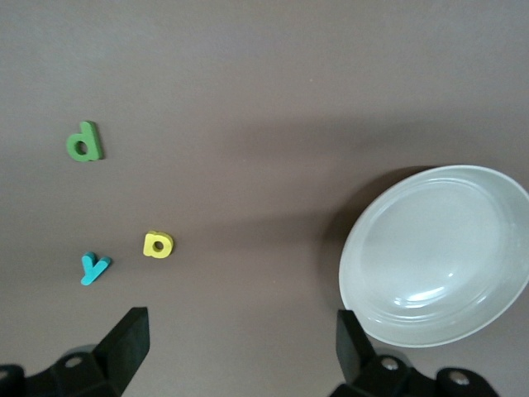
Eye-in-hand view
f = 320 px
Relative to where the hand is now, is the plate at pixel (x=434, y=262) left or right? Tell me briefly. Going by the photo, right.
What is the depth gap between the gripper fingertips and the plate, along the approach direction only? Round it. Tell me briefly. Still 16 centimeters.
